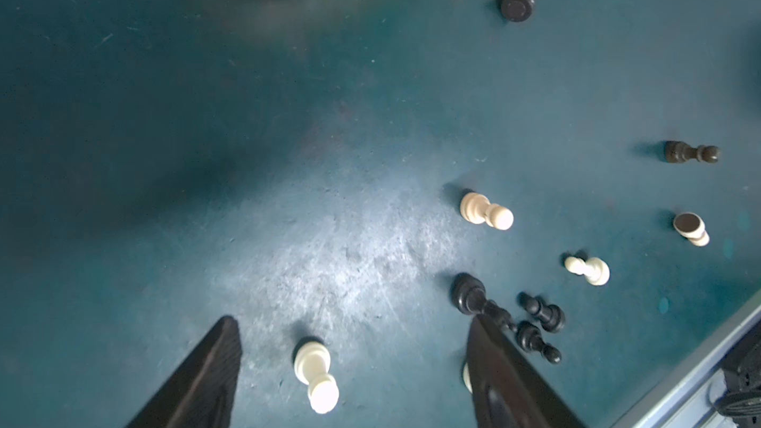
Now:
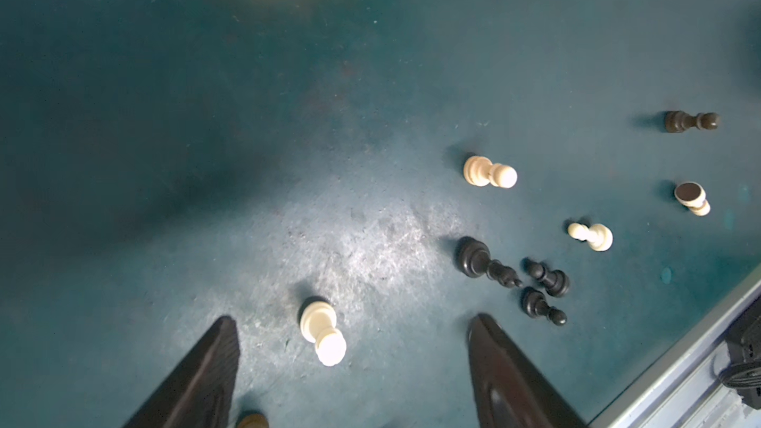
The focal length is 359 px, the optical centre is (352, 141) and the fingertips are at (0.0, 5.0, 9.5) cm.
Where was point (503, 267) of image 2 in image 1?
[498, 309]
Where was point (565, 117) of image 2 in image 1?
[564, 150]
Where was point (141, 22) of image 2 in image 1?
[137, 69]
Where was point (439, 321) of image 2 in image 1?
[434, 357]
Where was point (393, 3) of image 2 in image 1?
[391, 42]
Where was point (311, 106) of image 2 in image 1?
[307, 147]
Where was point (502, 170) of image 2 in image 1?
[499, 211]
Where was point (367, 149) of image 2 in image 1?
[363, 189]
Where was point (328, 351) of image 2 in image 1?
[319, 400]
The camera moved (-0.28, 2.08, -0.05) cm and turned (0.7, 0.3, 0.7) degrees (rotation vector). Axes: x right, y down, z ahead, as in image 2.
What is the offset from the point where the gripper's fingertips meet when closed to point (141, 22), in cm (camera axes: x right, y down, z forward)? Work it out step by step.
Same point in image 1: (137, 69)
Lens distortion: small
Without the rotation = (137, 69) rotated by (-0.7, -0.3, -0.7) degrees = (134, 76)
Shift in y = 76 - 22 = 54 px
Pixels from centre = 76 - 141 = -65 px
Depth = (focal length · move down - pixels from centre · move ahead) / shift = (359 · 2.08 - (-65) · (-0.05)) / 54 = (746.72 - 3.25) / 54 = 743.47 / 54 = 13.8 cm
Right of the camera ≈ -8.1 cm
Down from the camera ≈ -4.3 cm
From the fingertips = (right, down, depth) - fingertips = (-8.1, -4.3, 13.8) - (0.0, 5.0, 9.5) = (-8.1, -9.3, 4.3) cm
Between the fingers? no
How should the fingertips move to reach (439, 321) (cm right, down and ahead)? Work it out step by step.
Same point in image 1: (434, 357)
Lens distortion: small, but non-square pixels can throw off triangulation
Depth by eye ≈ 19.6 cm
Right of the camera ≈ 4.8 cm
Down from the camera ≈ 9.2 cm
From the fingertips = (right, down, depth) - fingertips = (4.8, 9.2, 19.6) - (0.0, 5.0, 9.5) = (4.8, 4.2, 10.1) cm
Between the fingers? no
